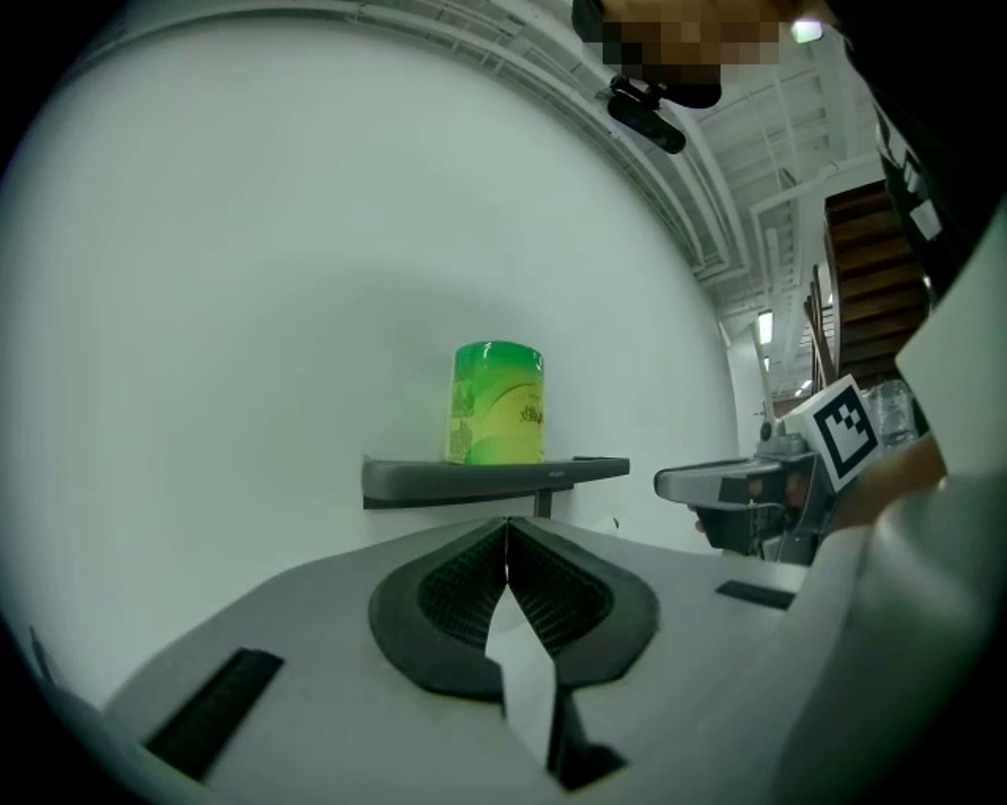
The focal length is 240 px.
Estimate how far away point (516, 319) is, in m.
0.323
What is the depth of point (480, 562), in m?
0.084
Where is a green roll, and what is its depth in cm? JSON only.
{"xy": [494, 426], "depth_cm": 18.2}
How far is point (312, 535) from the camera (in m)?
0.158
